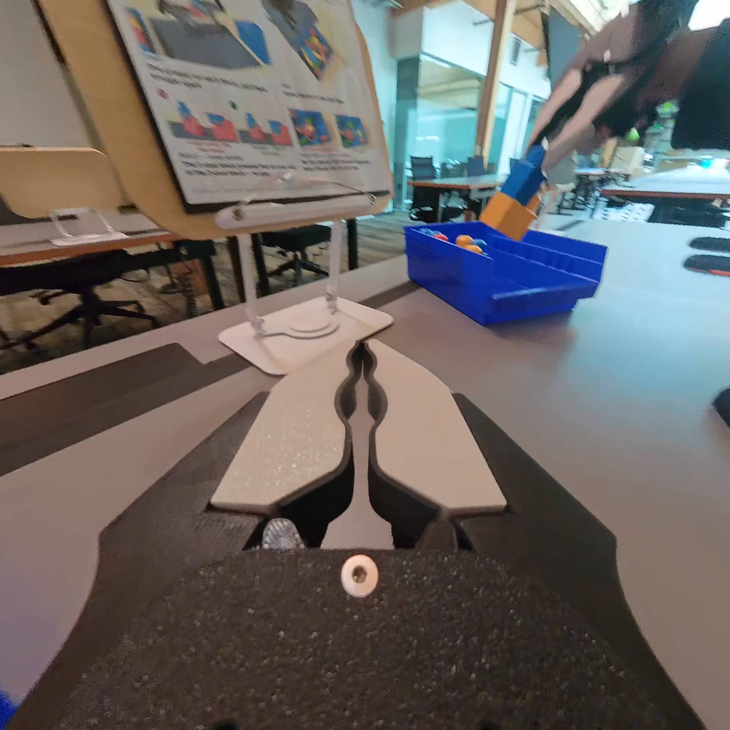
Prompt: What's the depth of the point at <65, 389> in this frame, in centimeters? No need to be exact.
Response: 34 centimeters

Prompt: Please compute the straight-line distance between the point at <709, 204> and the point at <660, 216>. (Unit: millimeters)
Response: 296 millimeters

